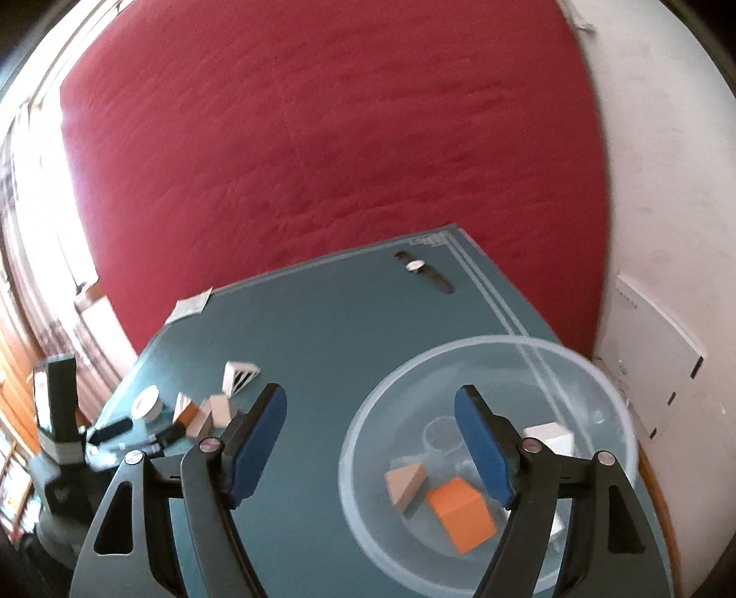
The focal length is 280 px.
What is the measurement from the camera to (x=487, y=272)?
0.40 m

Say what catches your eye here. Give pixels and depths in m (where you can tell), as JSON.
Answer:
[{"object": "clear bowl", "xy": [460, 343]}, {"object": "tan wedge", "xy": [407, 483], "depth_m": 0.162}, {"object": "white block", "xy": [552, 437], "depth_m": 0.152}, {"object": "orange block", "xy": [462, 513], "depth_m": 0.138}, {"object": "wristwatch", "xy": [421, 266], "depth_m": 0.454}]

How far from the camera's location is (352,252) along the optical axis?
61.4 centimetres

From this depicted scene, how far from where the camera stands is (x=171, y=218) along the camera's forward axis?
597 mm

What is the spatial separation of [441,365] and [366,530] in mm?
159

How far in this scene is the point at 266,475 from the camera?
219 millimetres

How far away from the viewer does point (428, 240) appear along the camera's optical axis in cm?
56.1

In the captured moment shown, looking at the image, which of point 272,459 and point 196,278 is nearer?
point 272,459

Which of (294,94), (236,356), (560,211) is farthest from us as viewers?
(560,211)

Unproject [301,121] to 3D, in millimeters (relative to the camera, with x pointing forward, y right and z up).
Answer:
(497, -144, 407)

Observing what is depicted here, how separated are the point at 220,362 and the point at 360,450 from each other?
1.002 ft

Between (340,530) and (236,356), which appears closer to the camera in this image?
(340,530)

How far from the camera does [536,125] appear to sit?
0.46 meters

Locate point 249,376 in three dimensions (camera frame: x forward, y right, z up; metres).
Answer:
(0.340, -0.156, -0.085)

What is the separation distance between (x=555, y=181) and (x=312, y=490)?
0.76m

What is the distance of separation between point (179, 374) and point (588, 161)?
102.6 cm

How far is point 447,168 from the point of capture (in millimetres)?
544

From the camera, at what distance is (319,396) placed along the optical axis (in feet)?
0.96
